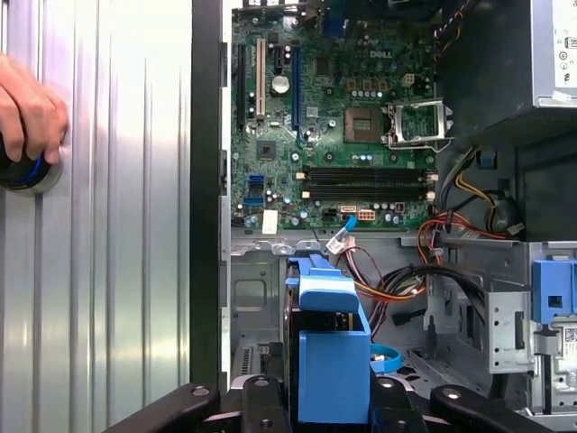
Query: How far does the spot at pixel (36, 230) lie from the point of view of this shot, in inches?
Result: 15.6 inches.
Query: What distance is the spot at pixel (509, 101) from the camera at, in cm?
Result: 30.2 centimetres.
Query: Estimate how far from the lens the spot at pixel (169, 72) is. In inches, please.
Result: 16.3 inches.
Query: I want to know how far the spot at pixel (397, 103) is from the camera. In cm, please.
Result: 40.7 centimetres.
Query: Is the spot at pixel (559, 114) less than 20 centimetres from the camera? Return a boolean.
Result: False
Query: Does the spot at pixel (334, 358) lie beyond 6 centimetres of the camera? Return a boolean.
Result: True
